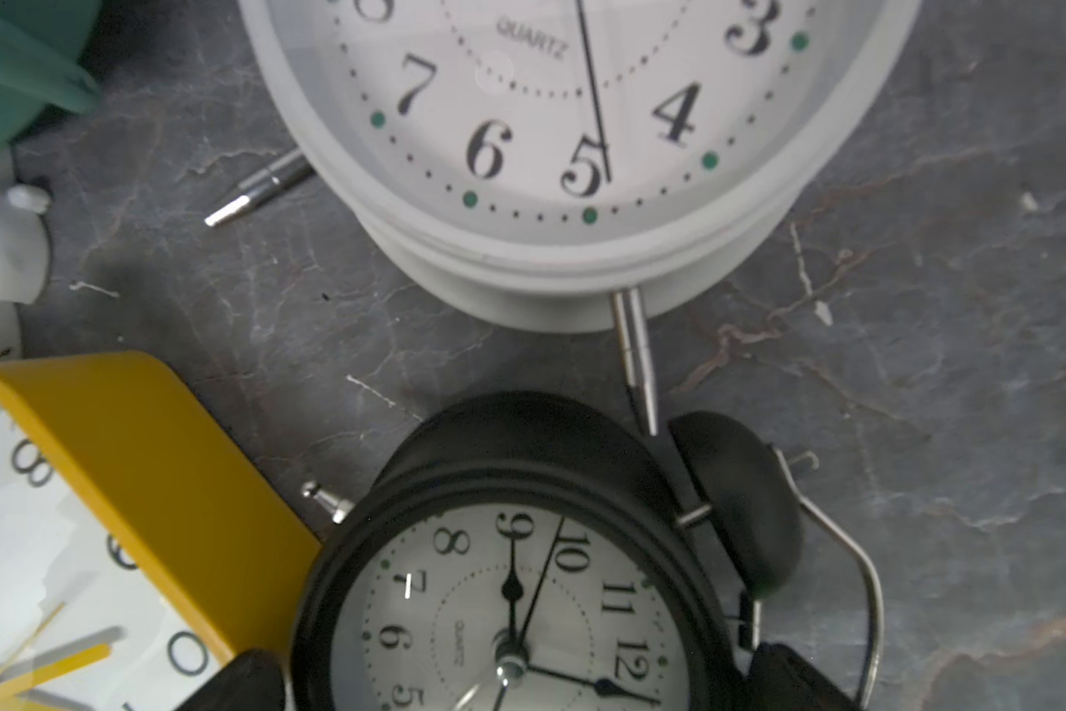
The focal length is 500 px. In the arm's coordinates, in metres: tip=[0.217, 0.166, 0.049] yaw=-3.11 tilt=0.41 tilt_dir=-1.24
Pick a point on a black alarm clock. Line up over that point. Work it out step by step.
Black alarm clock: at (511, 638)
Spot straight below the gripper: (518, 672)
Gap right in the picture ≈ -0.002 m
Gap up in the picture ≈ 0.006 m
Picture right, in the arm's axes = (cos(yaw), sin(yaw)) = (cos(-3.11), sin(-3.11)) = (-1.000, -0.032)
Picture up, in the arm's axes = (-sin(yaw), cos(yaw)) = (0.032, -1.000)
Move = gap right × picture right + gap up × picture up = -0.002 × (-1.000, -0.032) + 0.006 × (0.032, -1.000) = (0.002, -0.006) m
Goal = tip + move = (0.217, 0.166) + (0.002, -0.006) = (0.219, 0.160) m
Length of the move = √(0.002² + (-0.006)²) = 0.006 m
Lined up already (within 0.02 m)? 0.006 < 0.02, so yes
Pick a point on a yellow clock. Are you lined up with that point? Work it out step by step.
Yellow clock: at (6, 600)
Spot straight below the gripper: (518, 672)
Gap right in the picture ≈ -0.128 m
Gap up in the picture ≈ -0.002 m
Picture right, in the arm's axes = (cos(yaw), sin(yaw)) = (cos(-3.11), sin(-3.11)) = (-1.000, -0.032)
Picture up, in the arm's axes = (-sin(yaw), cos(yaw)) = (0.032, -1.000)
Move = gap right × picture right + gap up × picture up = -0.128 × (-1.000, -0.032) + (-0.002) × (0.032, -1.000) = (0.128, 0.006) m
Goal = tip + move = (0.217, 0.166) + (0.128, 0.006) = (0.345, 0.172) m
Length of the move = √(0.128² + 0.006²) = 0.128 m
Lined up (within 0.02 m)? 0.128 ≥ 0.02, so no
